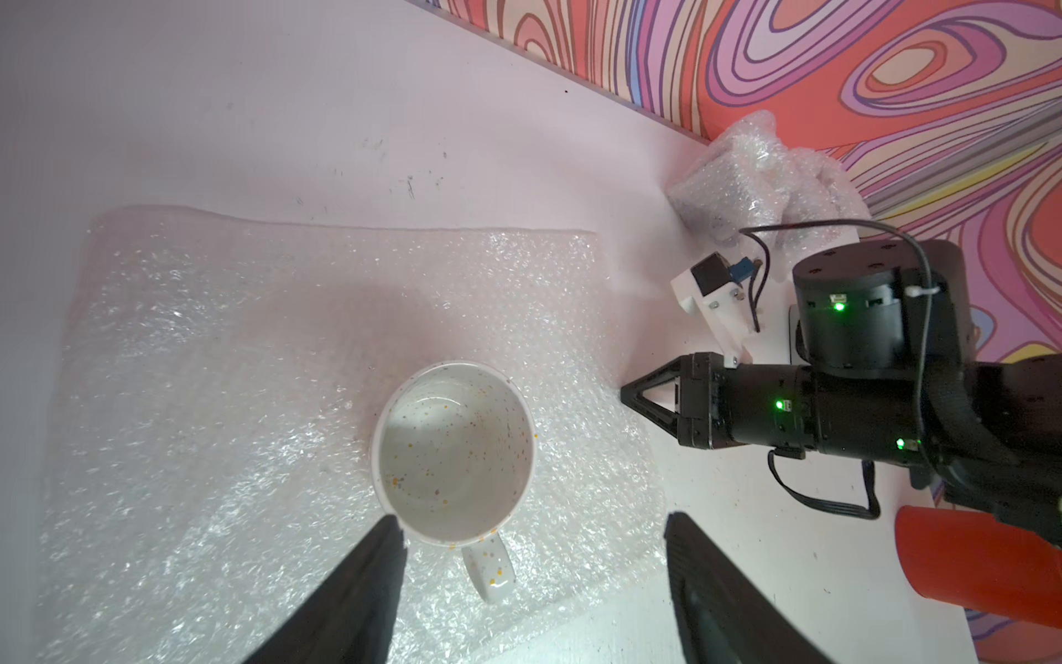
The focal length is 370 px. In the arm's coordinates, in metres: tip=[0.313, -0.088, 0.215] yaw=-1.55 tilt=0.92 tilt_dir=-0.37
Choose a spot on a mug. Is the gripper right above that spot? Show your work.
Mug: at (454, 455)
Where the gripper would land: (408, 497)
Offset right in the picture: about 0.031 m
Offset up in the picture: about 0.027 m
Picture right, in the arm's axes = (cos(yaw), sin(yaw)) = (cos(-1.55), sin(-1.55)) = (0.021, -1.000)
Picture up, in the arm's axes = (-sin(yaw), cos(yaw)) = (1.000, 0.021)
Move = offset right * picture right + offset up * picture up = 0.031 * (0.021, -1.000) + 0.027 * (1.000, 0.021) = (0.028, -0.030) m
Goal = tip + move = (0.313, -0.088) + (0.028, -0.030) = (0.341, -0.118) m
Length of the move = sqrt(0.028^2 + (-0.030)^2) = 0.041 m
Lined up (within 0.02 m)? 0.041 >= 0.02, so no
